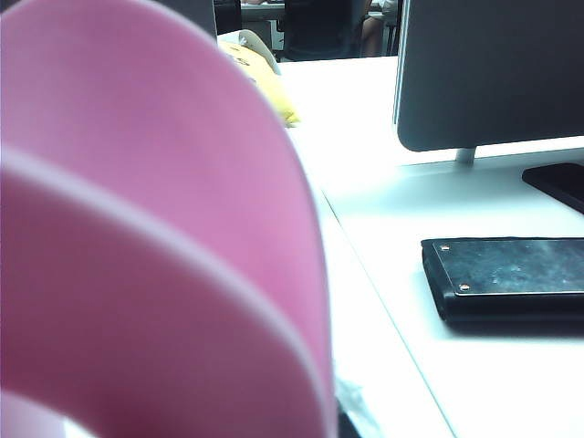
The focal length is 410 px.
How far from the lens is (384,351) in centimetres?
27.0

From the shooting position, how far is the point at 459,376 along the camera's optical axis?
25.2 centimetres

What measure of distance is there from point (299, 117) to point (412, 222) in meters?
0.380

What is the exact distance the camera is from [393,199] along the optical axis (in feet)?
1.485

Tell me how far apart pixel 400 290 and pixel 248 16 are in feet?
11.107

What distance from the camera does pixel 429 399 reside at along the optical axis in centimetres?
23.9

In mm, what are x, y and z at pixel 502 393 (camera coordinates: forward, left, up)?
(241, -119, -102)

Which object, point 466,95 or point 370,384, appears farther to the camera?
point 466,95

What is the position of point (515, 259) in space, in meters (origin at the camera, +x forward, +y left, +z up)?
(0.306, -0.160, -0.031)

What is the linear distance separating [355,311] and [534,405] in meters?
0.120

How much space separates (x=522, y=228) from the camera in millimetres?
396

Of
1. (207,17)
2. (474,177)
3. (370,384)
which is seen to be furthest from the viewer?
(474,177)

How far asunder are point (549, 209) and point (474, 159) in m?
0.139

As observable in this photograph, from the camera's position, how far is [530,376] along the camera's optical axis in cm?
25.1

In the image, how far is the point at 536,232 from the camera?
39.0cm

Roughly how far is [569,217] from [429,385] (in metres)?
0.272

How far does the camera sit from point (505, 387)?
24.5 centimetres

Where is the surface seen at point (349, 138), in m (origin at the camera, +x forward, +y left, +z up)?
(0.626, -0.080, 0.120)

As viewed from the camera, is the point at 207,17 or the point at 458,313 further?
the point at 207,17

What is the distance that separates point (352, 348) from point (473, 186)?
288mm

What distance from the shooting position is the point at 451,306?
279mm

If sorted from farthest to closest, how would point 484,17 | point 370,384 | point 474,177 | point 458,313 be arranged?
point 474,177 > point 484,17 > point 458,313 > point 370,384

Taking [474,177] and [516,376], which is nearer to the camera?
[516,376]
